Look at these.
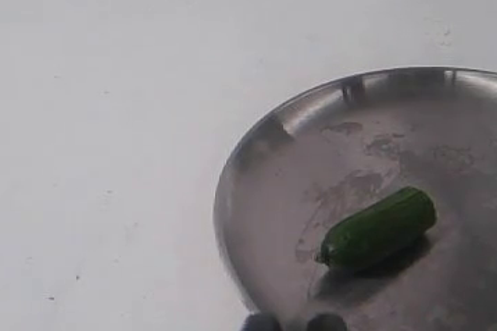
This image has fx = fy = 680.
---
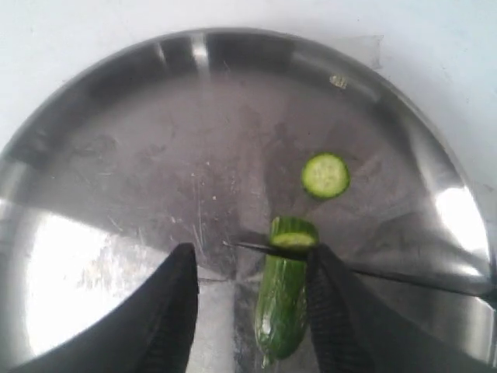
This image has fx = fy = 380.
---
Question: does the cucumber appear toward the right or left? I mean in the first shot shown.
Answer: Right

